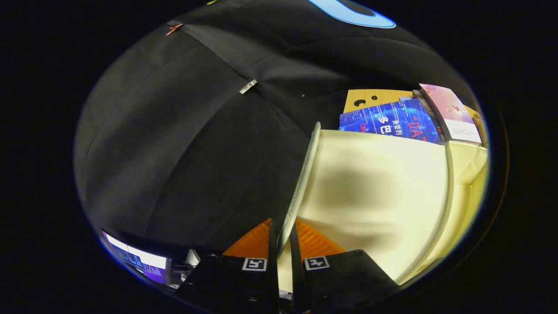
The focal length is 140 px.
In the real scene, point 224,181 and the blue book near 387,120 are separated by 0.630m, point to point.
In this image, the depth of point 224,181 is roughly 0.568m.
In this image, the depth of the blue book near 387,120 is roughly 0.282m.
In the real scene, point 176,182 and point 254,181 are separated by 0.357m, point to point.
